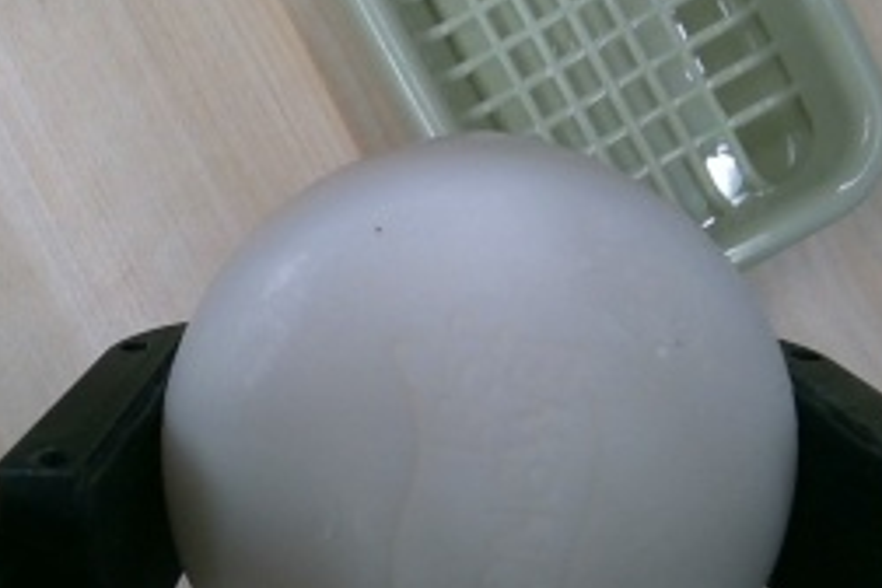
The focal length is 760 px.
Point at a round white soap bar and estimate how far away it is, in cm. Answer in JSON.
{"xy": [481, 404], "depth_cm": 6.7}
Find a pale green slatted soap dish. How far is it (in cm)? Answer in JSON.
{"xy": [621, 26], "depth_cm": 17.3}
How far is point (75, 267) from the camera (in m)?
0.19
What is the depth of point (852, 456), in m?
0.07
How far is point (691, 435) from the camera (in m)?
0.07
